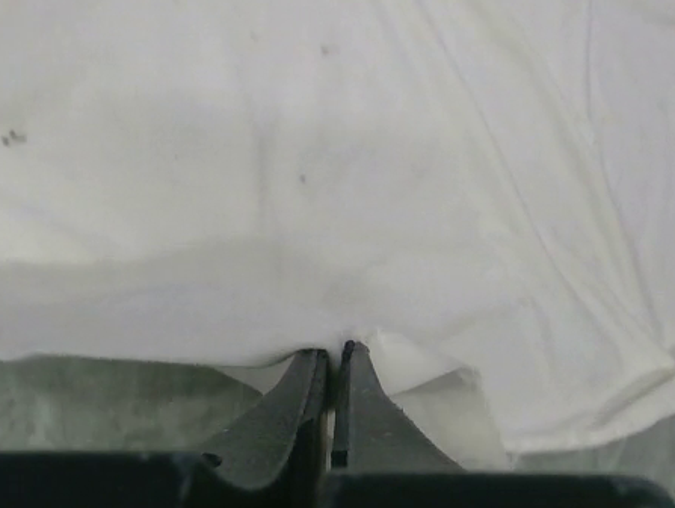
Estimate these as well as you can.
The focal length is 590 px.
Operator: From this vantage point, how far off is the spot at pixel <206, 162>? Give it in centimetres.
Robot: Roughly 30.1 centimetres from the viewpoint.
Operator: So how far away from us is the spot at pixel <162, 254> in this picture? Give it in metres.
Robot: 0.284 metres.
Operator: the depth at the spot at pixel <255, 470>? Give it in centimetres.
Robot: Roughly 7.0 centimetres from the viewpoint.
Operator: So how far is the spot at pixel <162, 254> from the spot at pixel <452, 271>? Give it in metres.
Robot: The distance is about 0.165 metres.
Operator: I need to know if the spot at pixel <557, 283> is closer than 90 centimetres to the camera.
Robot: yes
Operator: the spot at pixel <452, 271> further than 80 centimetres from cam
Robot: no
